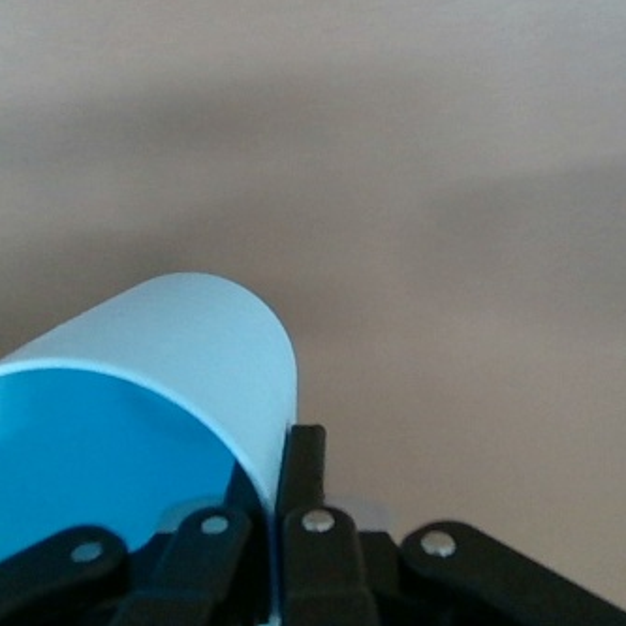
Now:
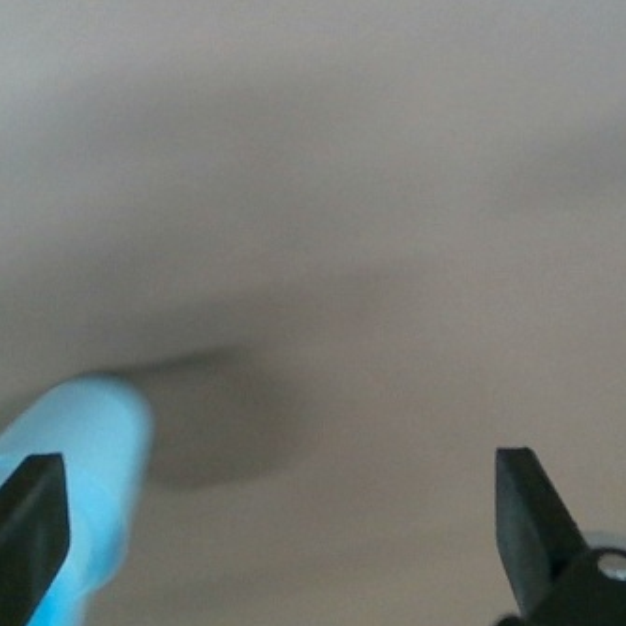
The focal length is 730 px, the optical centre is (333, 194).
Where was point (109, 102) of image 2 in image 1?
out of view
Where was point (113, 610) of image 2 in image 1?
out of view
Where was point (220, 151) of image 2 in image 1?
out of view
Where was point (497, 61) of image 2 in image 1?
[163, 213]
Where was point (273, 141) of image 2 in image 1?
out of view
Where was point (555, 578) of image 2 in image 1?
on the gripper
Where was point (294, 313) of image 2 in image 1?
out of view
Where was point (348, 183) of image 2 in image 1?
[23, 302]
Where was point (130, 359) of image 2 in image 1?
out of view
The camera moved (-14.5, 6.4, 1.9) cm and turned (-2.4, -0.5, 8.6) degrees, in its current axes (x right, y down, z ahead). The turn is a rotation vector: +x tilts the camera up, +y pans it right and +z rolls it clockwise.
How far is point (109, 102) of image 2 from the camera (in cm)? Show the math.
Match in image 1: out of view, so can't triangulate
Estimated depth ≈ 32.8 cm
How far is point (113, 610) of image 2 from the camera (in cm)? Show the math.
Match in image 1: out of view, so can't triangulate
Estimated depth ≈ 41.5 cm
